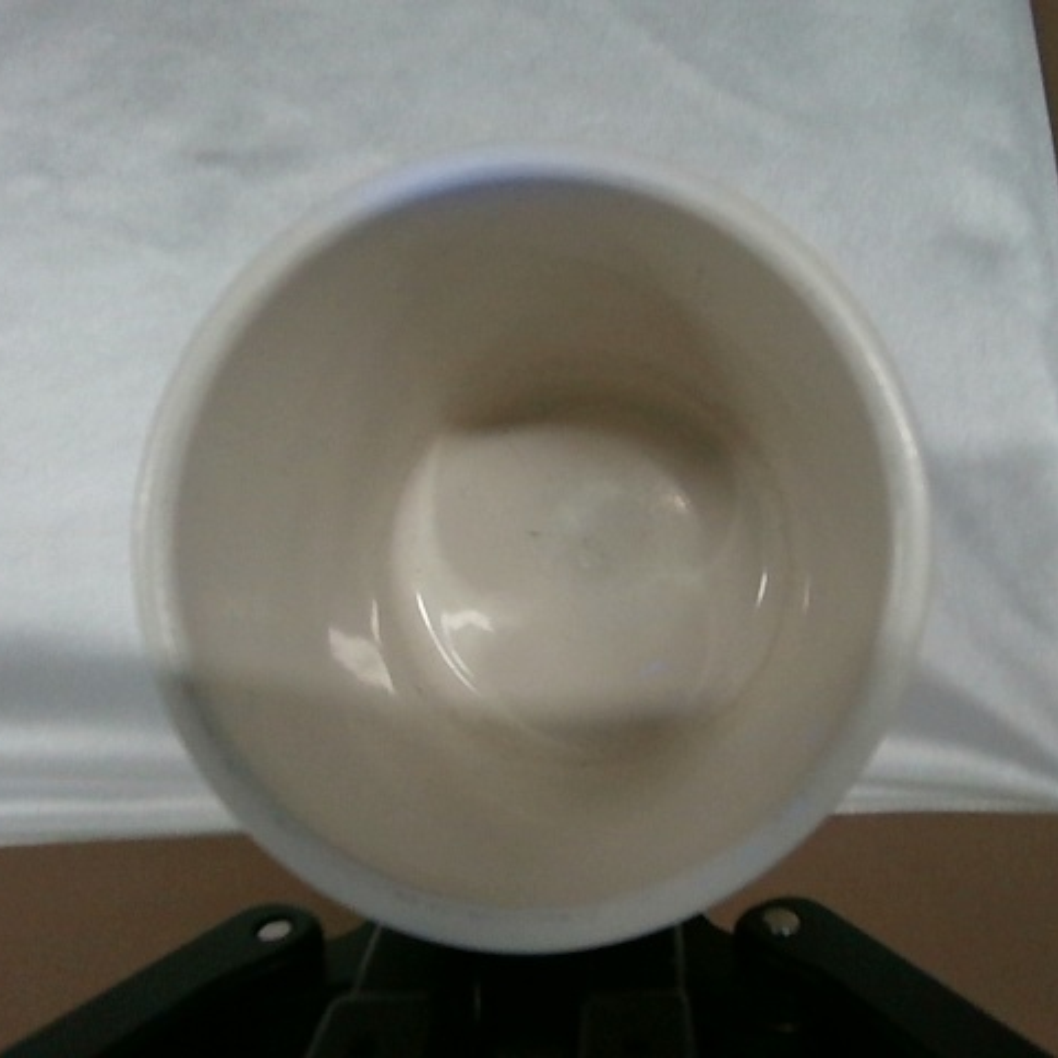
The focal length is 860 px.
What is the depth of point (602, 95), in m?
0.269
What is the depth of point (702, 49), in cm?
26.6
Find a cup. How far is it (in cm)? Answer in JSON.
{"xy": [532, 519], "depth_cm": 18.6}
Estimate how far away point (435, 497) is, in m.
0.183
